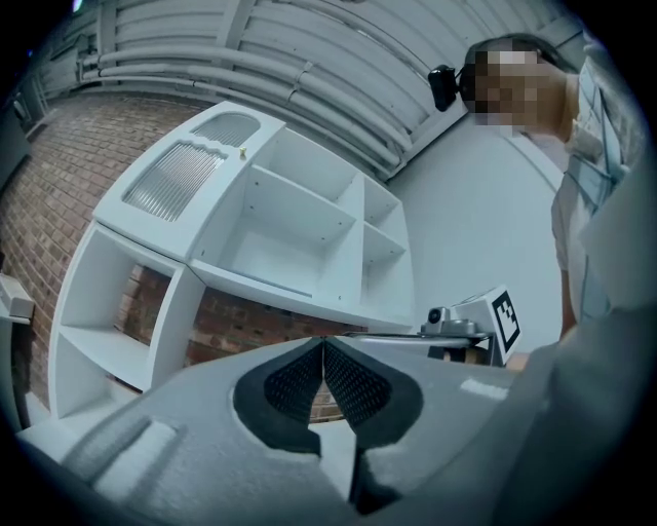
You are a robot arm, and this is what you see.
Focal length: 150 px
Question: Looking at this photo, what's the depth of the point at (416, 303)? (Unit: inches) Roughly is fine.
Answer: That's 35 in.

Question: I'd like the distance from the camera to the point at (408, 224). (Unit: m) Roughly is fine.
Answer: 1.15 m from the camera.

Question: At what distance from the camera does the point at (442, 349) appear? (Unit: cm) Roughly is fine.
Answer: Approximately 10 cm.

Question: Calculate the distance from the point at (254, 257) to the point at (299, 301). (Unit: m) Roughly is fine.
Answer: roughly 0.31 m

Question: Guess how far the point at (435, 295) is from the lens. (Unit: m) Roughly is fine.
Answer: 0.80 m, roughly.

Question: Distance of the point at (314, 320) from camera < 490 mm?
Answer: No

